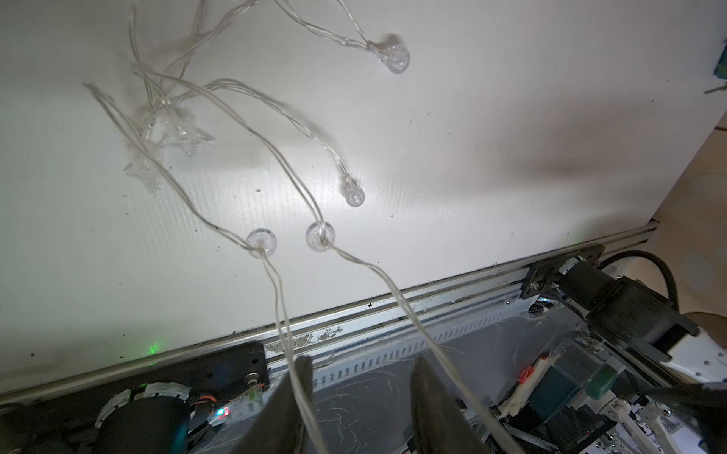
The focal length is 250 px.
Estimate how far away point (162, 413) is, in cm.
20.9
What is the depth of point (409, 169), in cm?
23.3
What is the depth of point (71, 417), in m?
0.200
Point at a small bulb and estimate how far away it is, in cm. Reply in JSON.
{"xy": [314, 240], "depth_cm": 22.9}
